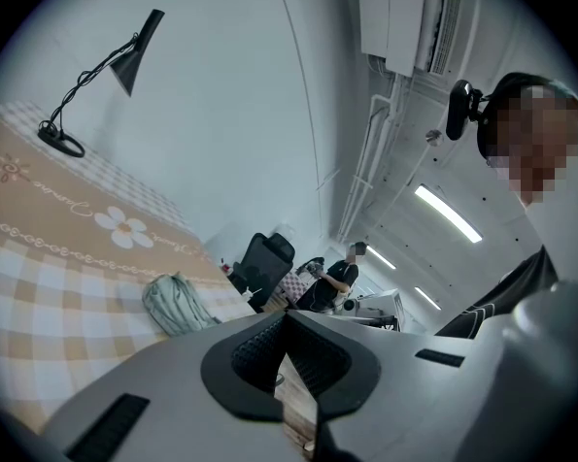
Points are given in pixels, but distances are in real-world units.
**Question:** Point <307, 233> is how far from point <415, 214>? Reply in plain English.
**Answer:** Straight line: 7.4 feet.

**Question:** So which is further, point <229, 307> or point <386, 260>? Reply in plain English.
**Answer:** Point <386, 260> lies farther out.

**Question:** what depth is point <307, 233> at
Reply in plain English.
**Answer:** It's roughly 9.2 feet from the lens.

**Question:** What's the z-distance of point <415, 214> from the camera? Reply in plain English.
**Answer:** 8.1 feet from the camera.

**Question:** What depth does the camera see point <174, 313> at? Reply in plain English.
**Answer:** The depth is 0.6 feet.

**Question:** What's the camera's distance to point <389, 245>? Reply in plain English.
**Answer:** The depth is 12.1 feet.

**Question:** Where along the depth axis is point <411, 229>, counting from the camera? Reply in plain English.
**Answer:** 9.1 feet, roughly.

